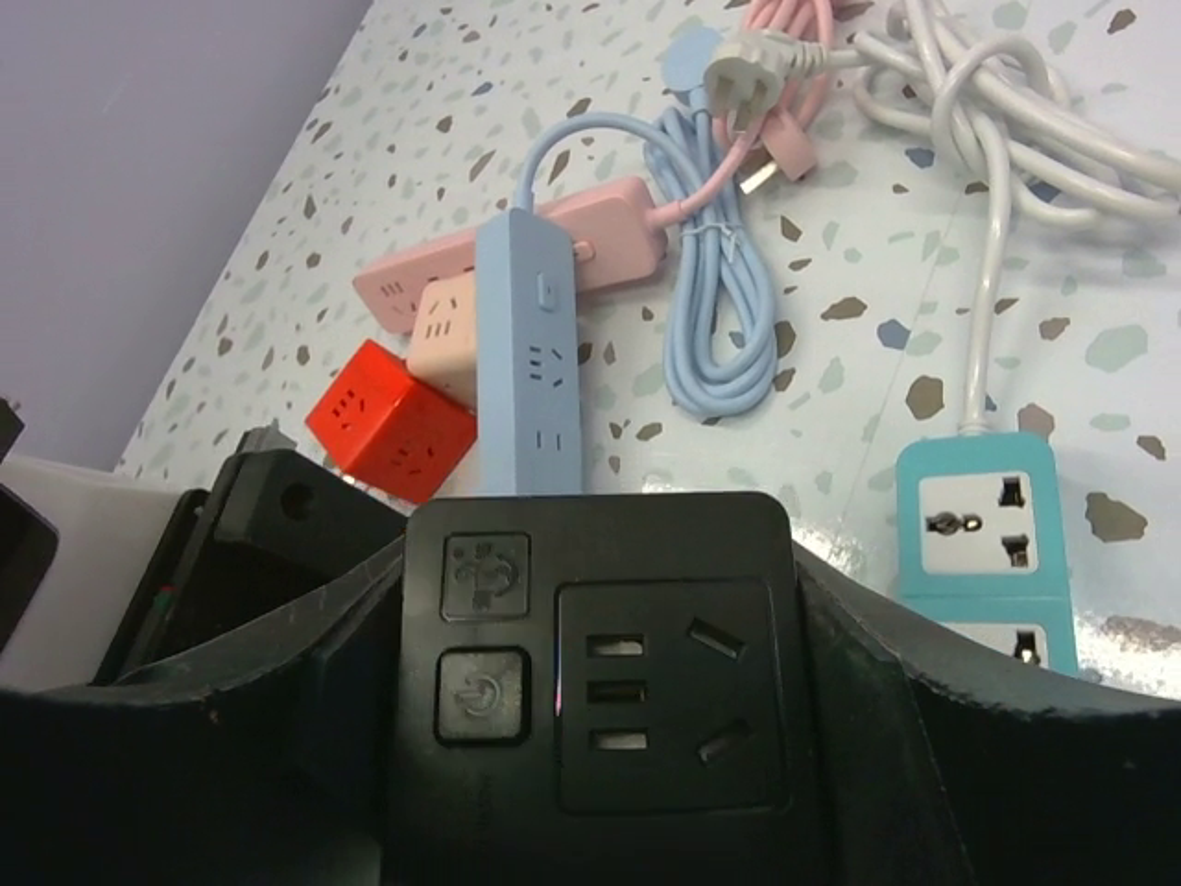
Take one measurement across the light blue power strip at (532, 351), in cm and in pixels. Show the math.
Real size ≈ 4.7 cm
Opposite edges: (479, 353), (577, 351)
Size in the image = √((577 − 479)² + (353 − 351)²) = 98 px
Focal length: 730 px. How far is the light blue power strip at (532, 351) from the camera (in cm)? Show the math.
Distance from the camera = focal length × real size / size in the image = 730 × 4.7 / 98 = 35.0 cm
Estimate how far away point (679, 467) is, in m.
0.33
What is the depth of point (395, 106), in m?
0.59
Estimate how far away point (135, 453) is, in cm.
60.6
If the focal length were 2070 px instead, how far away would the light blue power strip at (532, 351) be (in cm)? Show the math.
Distance from the camera = focal length × real size / size in the image = 2070 × 4.7 / 98 = 99.3 cm
